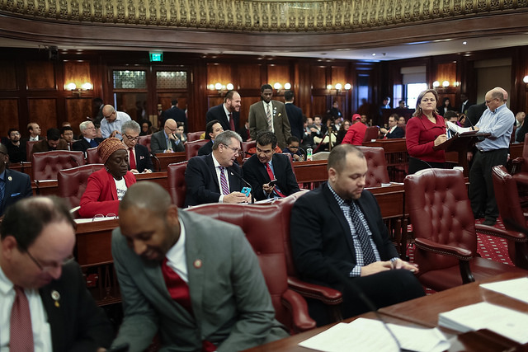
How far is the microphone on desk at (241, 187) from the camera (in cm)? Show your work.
Opposite edges: (230, 167), (252, 203)
Physical span ≈ 35.4 cm
Span in the image = √((252 − 230)² + (203 − 167)²) = 42 px
Focal length ≈ 510 px
Depth = focal length × physical span ÷ span in the image = 510 × 35.4 ÷ 42 = 429.9 cm
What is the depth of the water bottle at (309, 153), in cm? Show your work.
Opposite edges: (309, 147), (309, 160)
Physical span ≈ 19.7 cm
Span in the image = 160 − 147 = 13 px
Depth = focal length × physical span ÷ span in the image = 510 × 19.7 ÷ 13 = 772.8 cm
